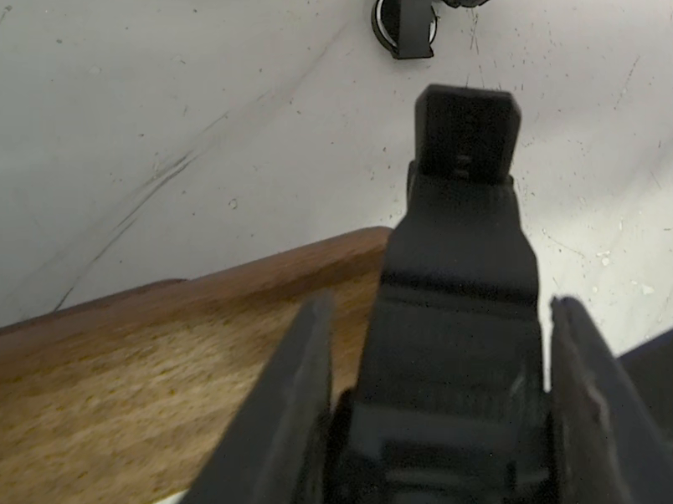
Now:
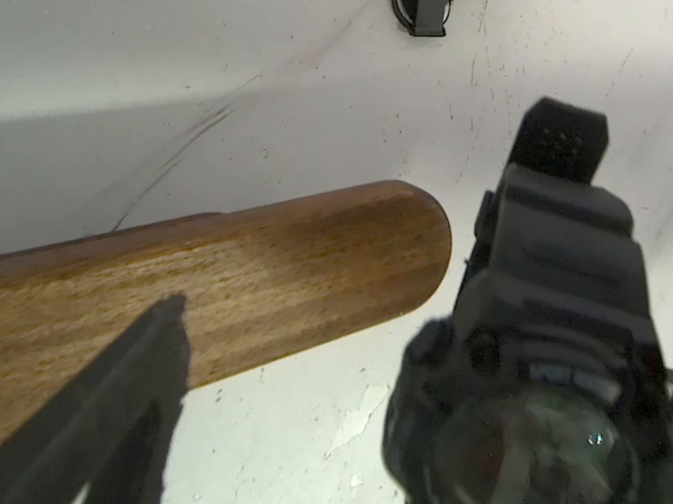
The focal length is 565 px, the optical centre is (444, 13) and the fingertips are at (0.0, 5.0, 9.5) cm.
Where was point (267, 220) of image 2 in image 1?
[220, 291]
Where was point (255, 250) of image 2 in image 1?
[205, 330]
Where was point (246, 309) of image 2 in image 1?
[197, 405]
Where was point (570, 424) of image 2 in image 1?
out of view
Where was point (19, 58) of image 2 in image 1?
out of view
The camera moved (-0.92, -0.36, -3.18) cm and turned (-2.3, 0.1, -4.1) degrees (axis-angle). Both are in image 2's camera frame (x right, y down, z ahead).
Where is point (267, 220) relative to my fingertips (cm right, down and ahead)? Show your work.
Same point in image 1: (220, 291)
Lens distortion: small
Corrected for the turn = (220, 291) rotated by (2.3, -0.1, 4.1) degrees = (205, 247)
Parallax in x = 205 - 267 = -62 px
Pixels from centre = 205 - 444 = -239 px
Depth = (focal length * move right - pixels from centre * move ahead) / parallax = (565 * (-0.92) - (-239) * (-3.18)) / (-62) = (-519.8 - 760.02) / (-62) = -1279.82 / (-62) = 20.6 cm
Right of the camera ~ -6.5 cm
Down from the camera ~ 7.1 cm
Offset = (right, down, depth) - fingertips = (-6.5, 7.1, 20.6) - (0.0, 5.0, 9.5) = (-6.5, 2.1, 11.1) cm
Between the fingers? no
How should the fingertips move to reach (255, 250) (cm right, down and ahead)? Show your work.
Same point in image 1: (205, 330)
Lens distortion: small
Corrected for the turn = (205, 330) rotated by (2.3, -0.1, 4.1) degrees = (188, 284)
Parallax in x = 188 - 255 = -67 px
Pixels from centre = 188 - 444 = -256 px
Depth = (focal length * move right - pixels from centre * move ahead) / parallax = (565 * (-0.92) - (-256) * (-3.18)) / (-67) = (-519.8 - 814.08) / (-67) = -1333.88 / (-67) = 19.9 cm
Right of the camera ~ -6.7 cm
Down from the camera ~ 7.8 cm
Offset = (right, down, depth) - fingertips = (-6.7, 7.8, 19.9) - (0.0, 5.0, 9.5) = (-6.7, 2.8, 10.4) cm
Between the fingers? no
